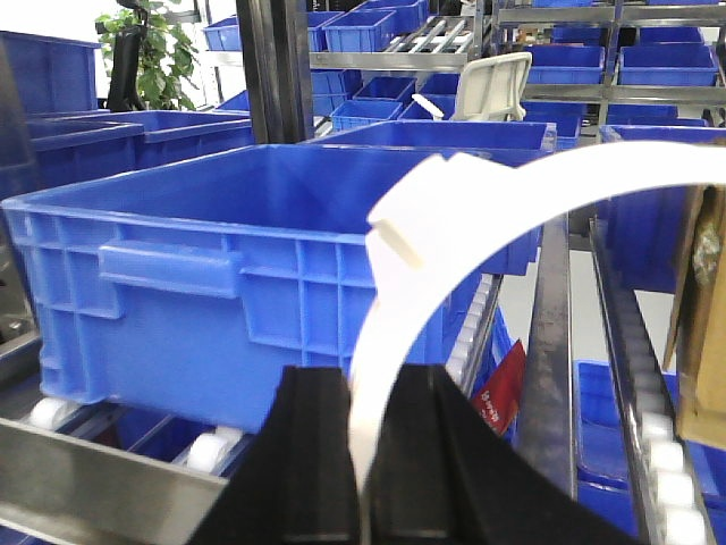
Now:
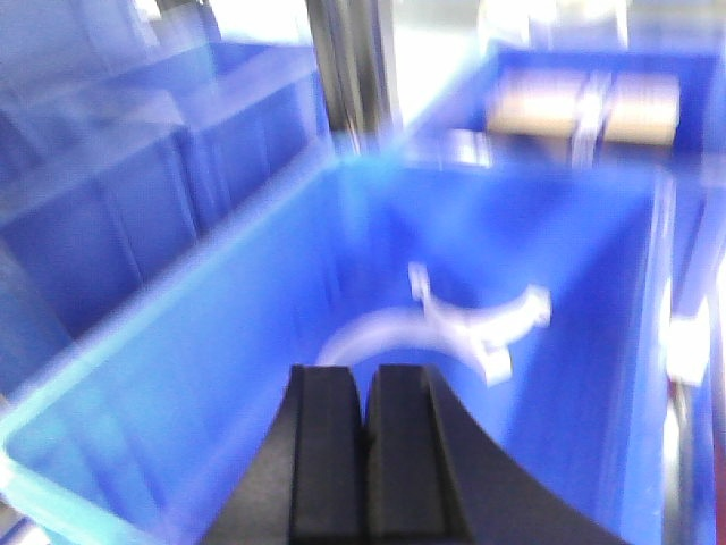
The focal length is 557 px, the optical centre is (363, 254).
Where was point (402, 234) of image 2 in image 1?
[311, 205]
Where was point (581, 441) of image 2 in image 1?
hidden
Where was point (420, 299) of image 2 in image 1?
hidden
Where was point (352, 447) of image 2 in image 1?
on the gripper
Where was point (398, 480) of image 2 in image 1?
on the gripper
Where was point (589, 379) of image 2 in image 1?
hidden
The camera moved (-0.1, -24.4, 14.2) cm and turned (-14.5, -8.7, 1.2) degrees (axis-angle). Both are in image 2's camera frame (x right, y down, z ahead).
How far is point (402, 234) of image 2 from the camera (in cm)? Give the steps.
Same point in image 1: (311, 205)
Lens distortion: small
Without the rotation = (311, 205) rotated by (14.5, 8.7, -1.2) degrees = (393, 57)
Disparity in y = 57 - 234 = -177 px
Pixels from centre = 57 - 254 = -197 px
Depth = (focal length * move down - pixels from centre * move ahead) / disparity = (557 * (-24.4) - (-197) * 14.2) / (-177) = (-13590.8 - (-2797.4)) / (-177) = -10793.4 / (-177) = 61.0 cm
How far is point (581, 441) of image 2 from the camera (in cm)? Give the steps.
Same point in image 1: hidden, so can't triangulate
Depth ~ 45.4 cm
